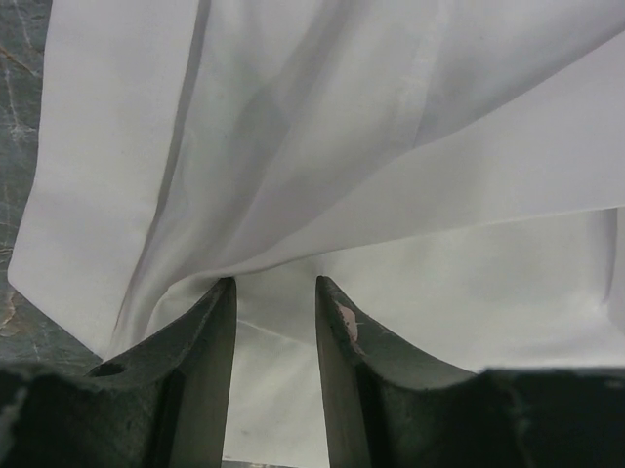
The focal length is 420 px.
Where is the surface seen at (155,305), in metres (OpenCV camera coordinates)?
(-0.057, 0.026, 0.149)

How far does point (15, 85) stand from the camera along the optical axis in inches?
5.10

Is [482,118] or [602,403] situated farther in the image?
[482,118]

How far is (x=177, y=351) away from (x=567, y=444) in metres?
0.069

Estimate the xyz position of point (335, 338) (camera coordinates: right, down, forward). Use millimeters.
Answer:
(5, 23, 94)

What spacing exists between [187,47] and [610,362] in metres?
0.211

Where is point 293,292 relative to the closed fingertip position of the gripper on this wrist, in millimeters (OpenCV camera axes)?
(7, 3, 7)

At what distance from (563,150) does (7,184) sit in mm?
196

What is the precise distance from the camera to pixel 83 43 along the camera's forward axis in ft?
0.414

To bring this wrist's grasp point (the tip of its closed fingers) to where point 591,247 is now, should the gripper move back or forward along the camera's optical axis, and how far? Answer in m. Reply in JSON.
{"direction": "forward", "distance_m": 0.028}

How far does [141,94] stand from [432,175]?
0.333 ft

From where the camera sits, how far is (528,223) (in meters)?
0.166

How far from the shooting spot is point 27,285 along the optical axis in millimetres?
145

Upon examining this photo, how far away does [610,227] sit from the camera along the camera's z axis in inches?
6.93

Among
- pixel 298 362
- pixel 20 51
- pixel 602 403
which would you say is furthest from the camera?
pixel 298 362

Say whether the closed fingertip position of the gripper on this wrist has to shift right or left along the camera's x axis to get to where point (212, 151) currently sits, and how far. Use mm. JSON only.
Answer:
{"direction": "left", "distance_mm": 21}

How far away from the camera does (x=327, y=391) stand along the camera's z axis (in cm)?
10.8

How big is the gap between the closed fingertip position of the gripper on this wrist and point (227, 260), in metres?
0.020

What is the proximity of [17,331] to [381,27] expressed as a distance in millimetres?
173

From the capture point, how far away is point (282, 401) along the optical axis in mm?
165

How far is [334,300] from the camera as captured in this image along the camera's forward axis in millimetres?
116

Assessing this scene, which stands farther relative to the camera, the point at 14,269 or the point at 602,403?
the point at 14,269

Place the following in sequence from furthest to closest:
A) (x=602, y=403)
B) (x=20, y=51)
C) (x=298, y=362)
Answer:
1. (x=298, y=362)
2. (x=20, y=51)
3. (x=602, y=403)

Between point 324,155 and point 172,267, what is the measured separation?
6.7cm

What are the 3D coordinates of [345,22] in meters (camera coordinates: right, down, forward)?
(0.010, -0.066, 0.133)

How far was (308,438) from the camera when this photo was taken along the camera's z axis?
172mm
